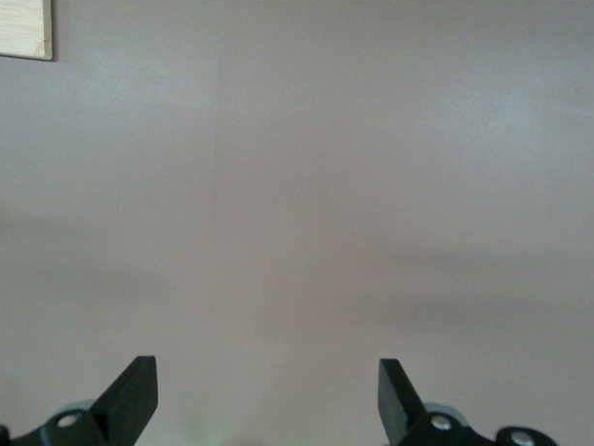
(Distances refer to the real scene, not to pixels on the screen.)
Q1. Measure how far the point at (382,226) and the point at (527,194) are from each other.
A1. ~0.219 meters

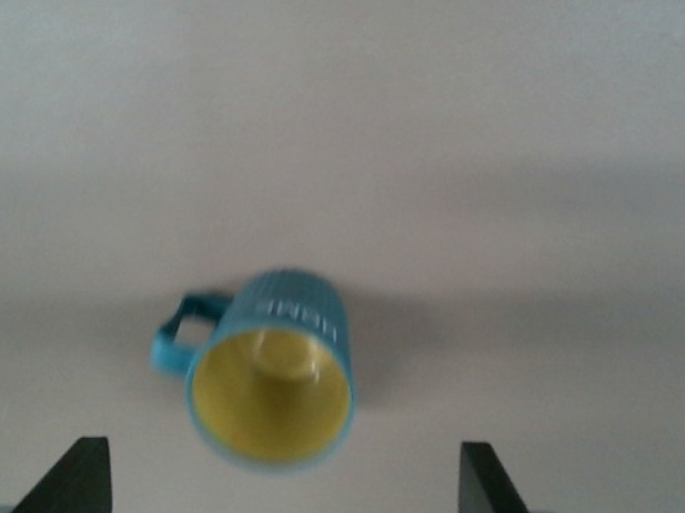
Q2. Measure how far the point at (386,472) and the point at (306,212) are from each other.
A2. ~0.187 meters

